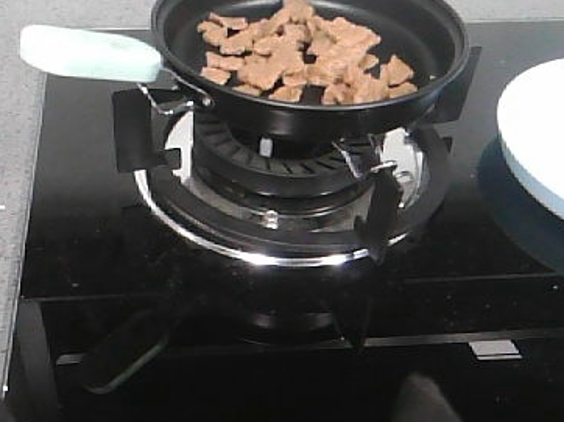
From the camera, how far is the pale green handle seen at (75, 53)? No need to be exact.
I'd say 32 centimetres.

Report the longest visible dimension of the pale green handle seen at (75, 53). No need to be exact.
Best guess, 6 centimetres.

